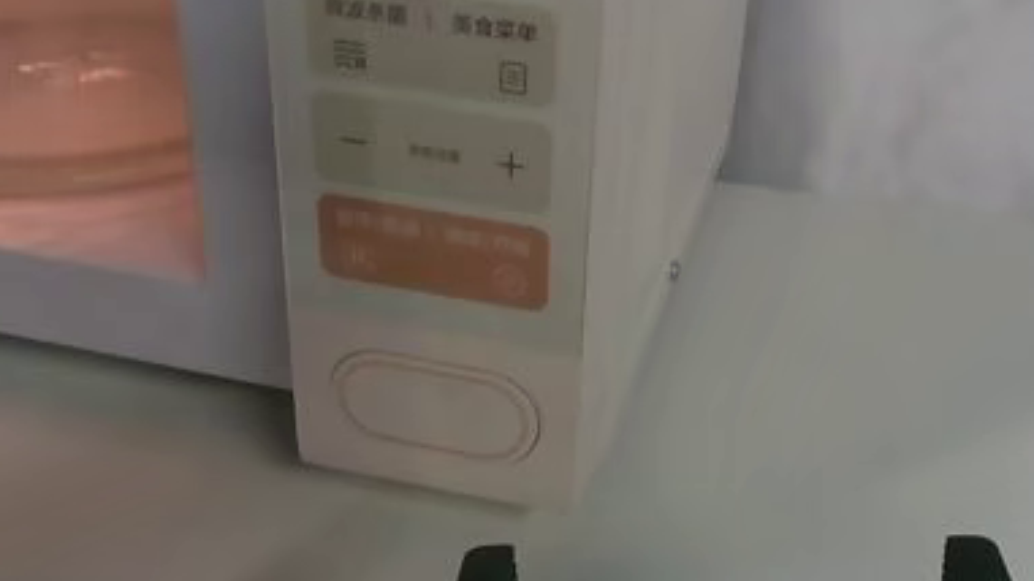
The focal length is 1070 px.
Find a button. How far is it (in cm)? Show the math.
Position in the image: (441, 405)
Edges: (335, 386), (537, 427)
Apparent span = √((537 − 335)² + (427 − 386)²) = 206 px
Physical span ≈ 5.5 cm
Depth = focal length × physical span ÷ apparent span = 1070 × 5.5 ÷ 206 = 28.6 cm
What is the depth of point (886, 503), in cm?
32.7
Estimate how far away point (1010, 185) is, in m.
0.596
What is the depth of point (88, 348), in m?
0.329
